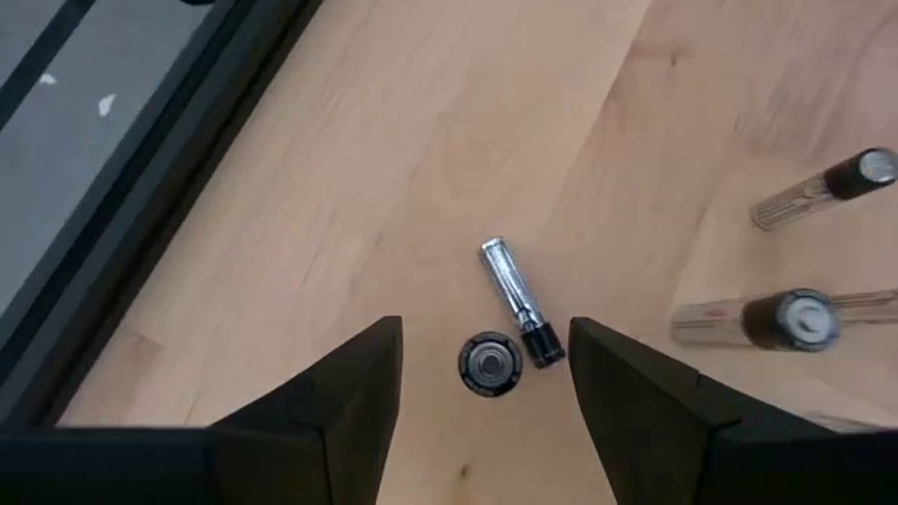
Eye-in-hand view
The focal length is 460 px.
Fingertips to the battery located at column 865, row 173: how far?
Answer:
3.9 inches
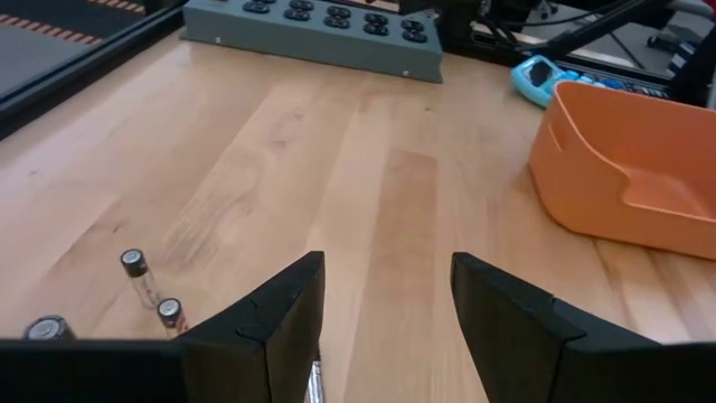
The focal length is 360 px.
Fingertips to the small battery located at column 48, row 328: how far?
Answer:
5.8 inches
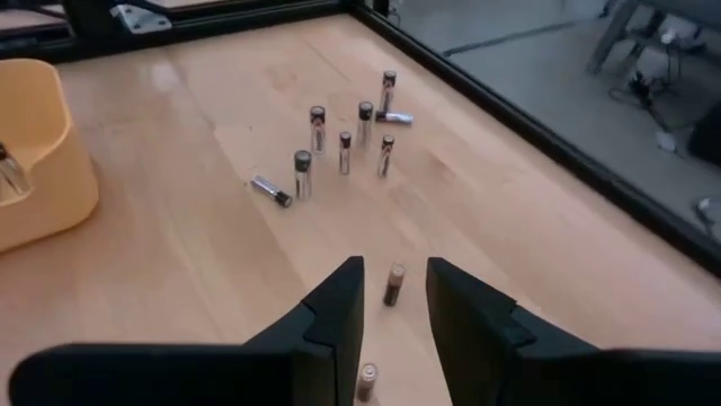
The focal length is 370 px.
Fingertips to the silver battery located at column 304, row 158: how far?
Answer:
8.0 inches
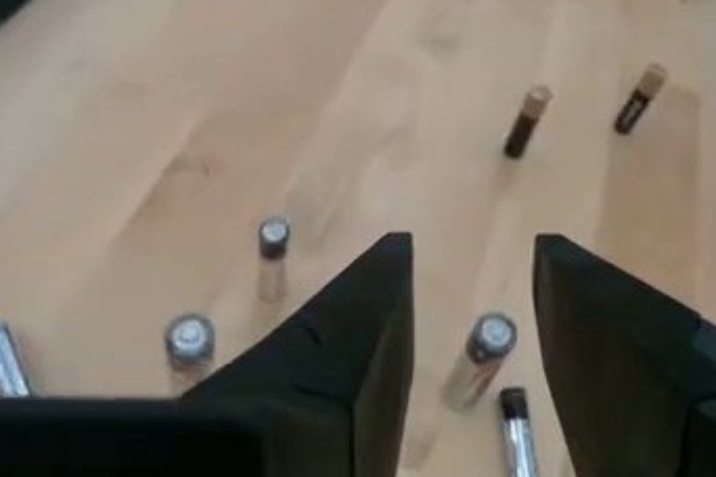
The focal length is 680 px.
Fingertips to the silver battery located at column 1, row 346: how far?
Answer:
7.6 inches
